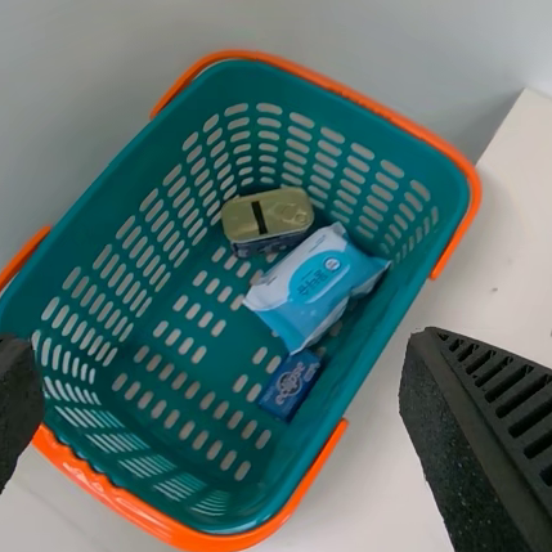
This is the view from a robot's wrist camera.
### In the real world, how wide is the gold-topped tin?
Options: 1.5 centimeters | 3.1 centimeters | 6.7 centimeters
6.7 centimeters

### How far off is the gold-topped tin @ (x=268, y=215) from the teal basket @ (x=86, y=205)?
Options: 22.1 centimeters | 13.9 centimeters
22.1 centimeters

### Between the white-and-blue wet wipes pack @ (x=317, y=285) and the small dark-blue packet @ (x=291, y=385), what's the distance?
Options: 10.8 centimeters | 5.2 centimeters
10.8 centimeters

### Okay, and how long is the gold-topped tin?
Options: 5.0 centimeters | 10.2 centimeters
10.2 centimeters

